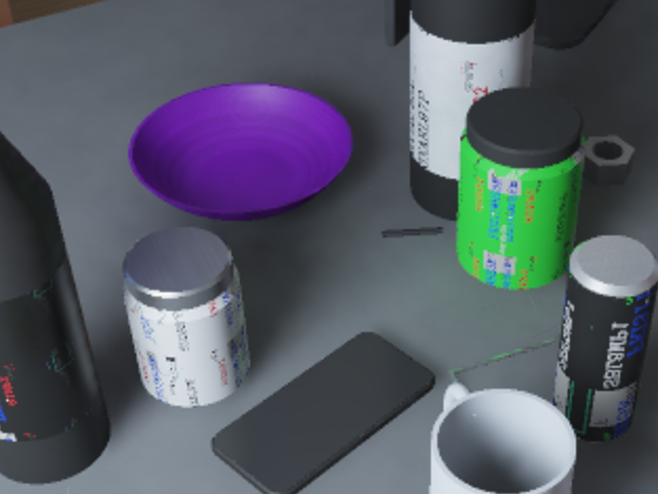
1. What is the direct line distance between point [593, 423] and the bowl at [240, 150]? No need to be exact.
Approx. 401 millimeters.
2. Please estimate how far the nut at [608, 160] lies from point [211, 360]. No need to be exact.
Approx. 372 millimeters.
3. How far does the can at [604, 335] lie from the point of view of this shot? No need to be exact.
Approx. 713 millimeters.
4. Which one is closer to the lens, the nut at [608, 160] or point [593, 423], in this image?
Point [593, 423].
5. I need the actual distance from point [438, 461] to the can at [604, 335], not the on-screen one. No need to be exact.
Approx. 137 millimeters.
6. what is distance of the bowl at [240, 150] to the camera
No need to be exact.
Approx. 1028 millimeters.
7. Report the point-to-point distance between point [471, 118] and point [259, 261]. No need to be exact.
Approx. 196 millimeters.
